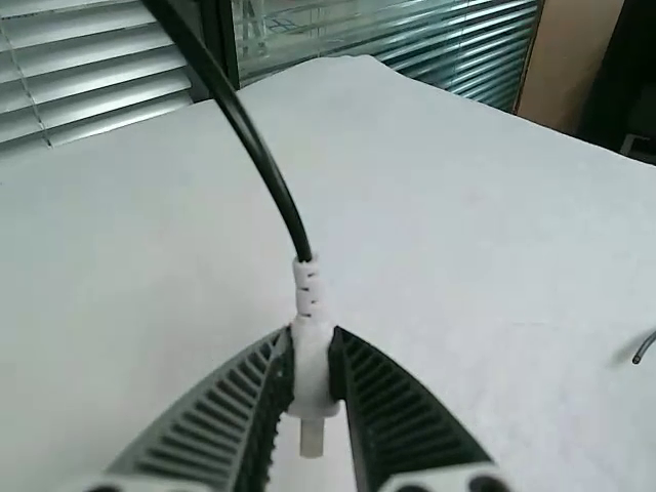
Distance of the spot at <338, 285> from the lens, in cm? It's about 28 cm away.
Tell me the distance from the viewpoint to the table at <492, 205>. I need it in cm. Estimated at 34 cm.
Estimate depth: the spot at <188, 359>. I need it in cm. It's about 24 cm away.
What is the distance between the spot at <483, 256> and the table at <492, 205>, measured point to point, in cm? roughly 6 cm
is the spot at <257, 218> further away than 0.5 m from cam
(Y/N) N.
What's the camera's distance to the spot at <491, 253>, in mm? It's about 301 mm away.
